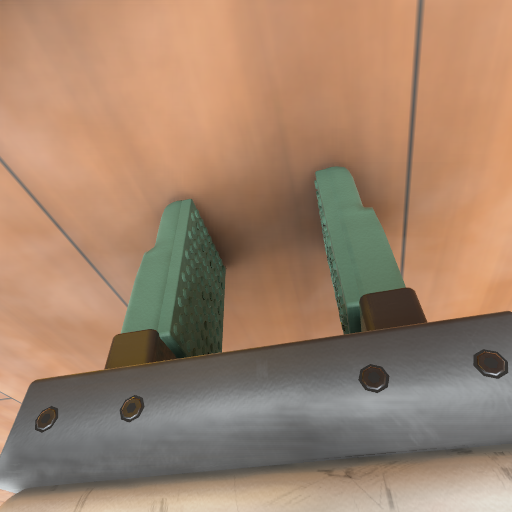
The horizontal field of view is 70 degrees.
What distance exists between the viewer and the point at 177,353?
92 millimetres

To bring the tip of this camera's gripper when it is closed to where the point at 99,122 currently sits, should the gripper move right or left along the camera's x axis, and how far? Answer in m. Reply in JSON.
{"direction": "left", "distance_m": 0.047}

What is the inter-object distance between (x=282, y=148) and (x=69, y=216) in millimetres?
77

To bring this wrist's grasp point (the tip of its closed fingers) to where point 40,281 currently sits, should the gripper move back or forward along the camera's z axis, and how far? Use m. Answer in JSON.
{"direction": "forward", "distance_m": 0.020}

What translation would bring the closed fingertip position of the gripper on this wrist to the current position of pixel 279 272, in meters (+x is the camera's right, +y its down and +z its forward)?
(0.007, 0.017, 0.019)

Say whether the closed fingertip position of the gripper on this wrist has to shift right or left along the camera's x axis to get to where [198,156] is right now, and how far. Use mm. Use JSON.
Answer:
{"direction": "left", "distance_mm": 20}

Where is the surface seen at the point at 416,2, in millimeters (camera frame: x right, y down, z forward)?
(36, -57, 83)

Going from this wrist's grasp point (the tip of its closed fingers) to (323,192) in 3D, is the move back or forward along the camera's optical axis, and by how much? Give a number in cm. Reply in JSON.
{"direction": "back", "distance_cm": 2.5}

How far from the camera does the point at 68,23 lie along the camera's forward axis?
0.084 meters

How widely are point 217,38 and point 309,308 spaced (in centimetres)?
11.7

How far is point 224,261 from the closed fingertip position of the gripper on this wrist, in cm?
2.4

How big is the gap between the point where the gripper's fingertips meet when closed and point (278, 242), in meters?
0.010

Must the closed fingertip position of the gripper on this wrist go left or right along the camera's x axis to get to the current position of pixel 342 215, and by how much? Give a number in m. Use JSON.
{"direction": "right", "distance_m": 0.020}

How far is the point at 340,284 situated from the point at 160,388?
0.045 metres

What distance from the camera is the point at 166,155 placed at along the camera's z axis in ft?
0.360

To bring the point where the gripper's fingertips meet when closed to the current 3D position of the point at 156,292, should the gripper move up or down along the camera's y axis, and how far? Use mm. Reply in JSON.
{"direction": "down", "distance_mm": 20}

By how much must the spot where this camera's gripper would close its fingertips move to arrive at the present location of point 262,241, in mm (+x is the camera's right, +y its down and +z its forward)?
(-1, 5, 6)

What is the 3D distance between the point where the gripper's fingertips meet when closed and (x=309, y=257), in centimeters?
2.5

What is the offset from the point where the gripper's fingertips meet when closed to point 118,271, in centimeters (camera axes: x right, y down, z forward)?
(-5.9, 1.7, 1.7)

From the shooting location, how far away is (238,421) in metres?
0.060
